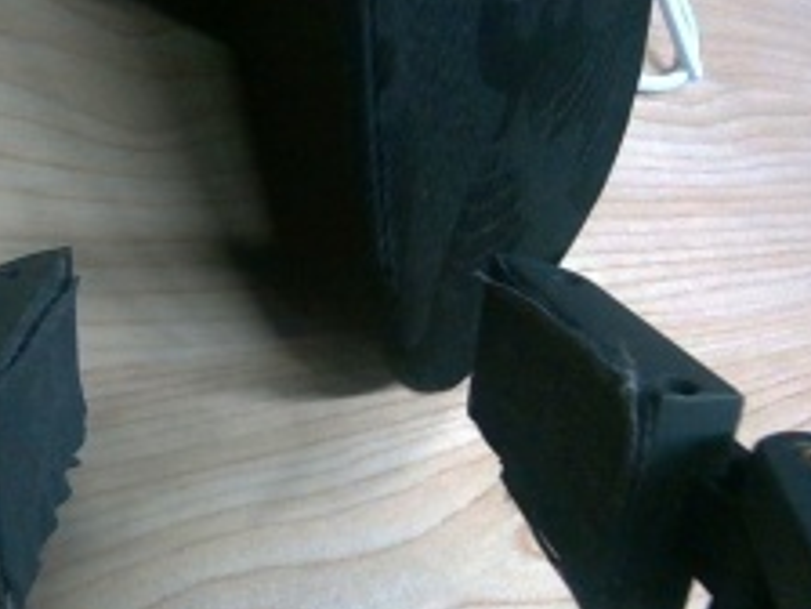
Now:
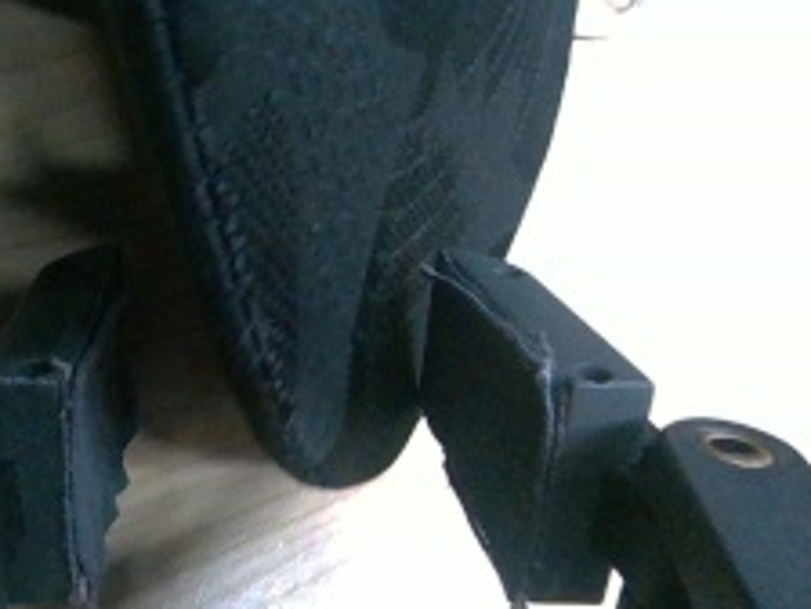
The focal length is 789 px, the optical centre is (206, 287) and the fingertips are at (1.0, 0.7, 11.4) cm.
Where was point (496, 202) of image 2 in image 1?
[553, 221]
